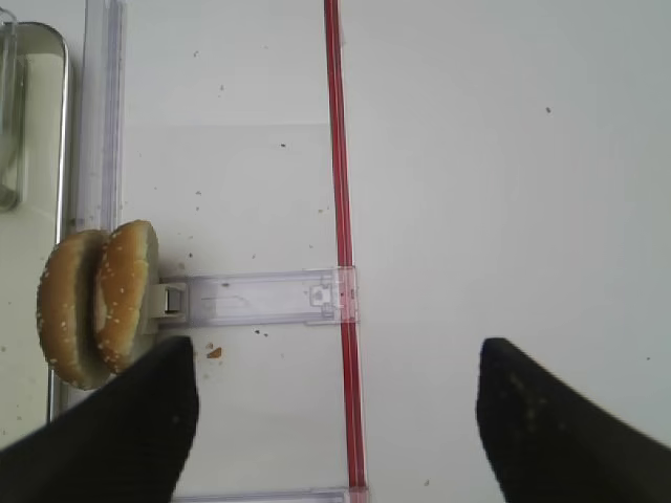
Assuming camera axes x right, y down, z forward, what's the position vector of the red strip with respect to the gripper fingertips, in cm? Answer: (0.9, 4.2, 22.5)
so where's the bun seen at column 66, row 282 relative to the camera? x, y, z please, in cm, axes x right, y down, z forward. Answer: (-13.5, 2.3, 25.7)
